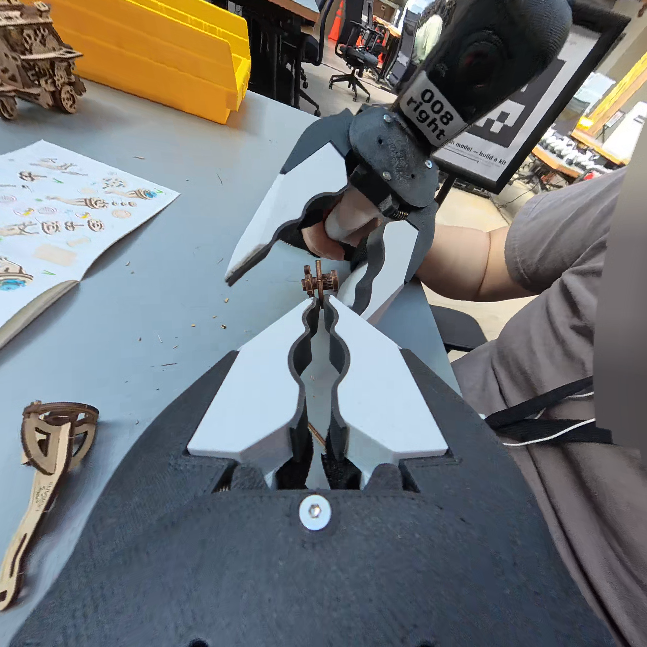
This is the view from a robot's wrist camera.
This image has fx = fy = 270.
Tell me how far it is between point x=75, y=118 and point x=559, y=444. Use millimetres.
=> 611 mm
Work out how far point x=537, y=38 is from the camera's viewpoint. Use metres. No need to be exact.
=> 0.11 m
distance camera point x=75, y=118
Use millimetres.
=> 324 mm
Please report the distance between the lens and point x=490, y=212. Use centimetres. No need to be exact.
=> 287 cm
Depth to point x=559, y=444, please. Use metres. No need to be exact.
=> 0.23 m
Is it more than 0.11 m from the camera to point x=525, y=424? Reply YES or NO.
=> YES
